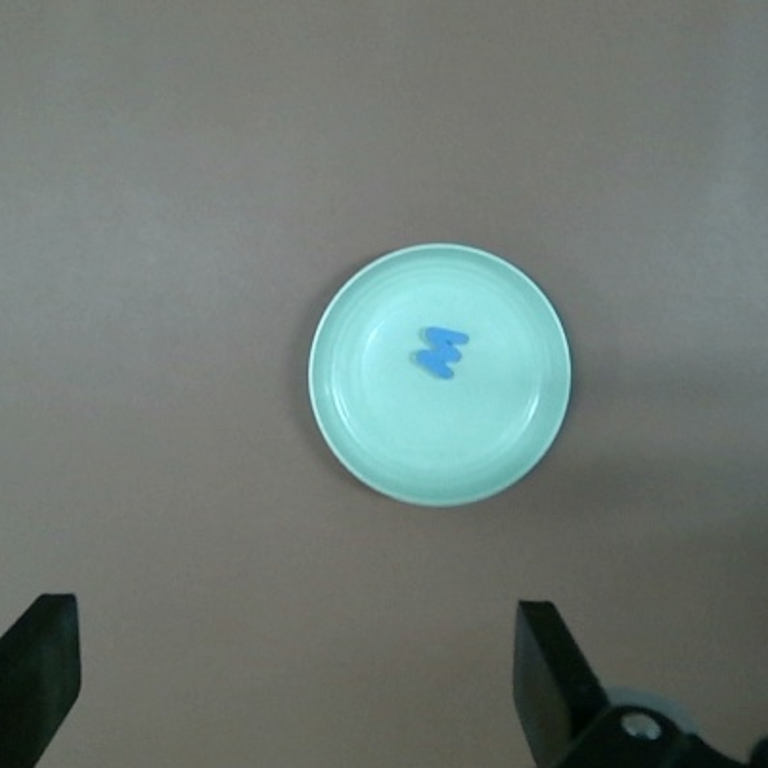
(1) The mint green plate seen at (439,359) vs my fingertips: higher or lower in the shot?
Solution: Higher.
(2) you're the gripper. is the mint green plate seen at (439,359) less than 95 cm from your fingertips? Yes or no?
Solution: Yes.
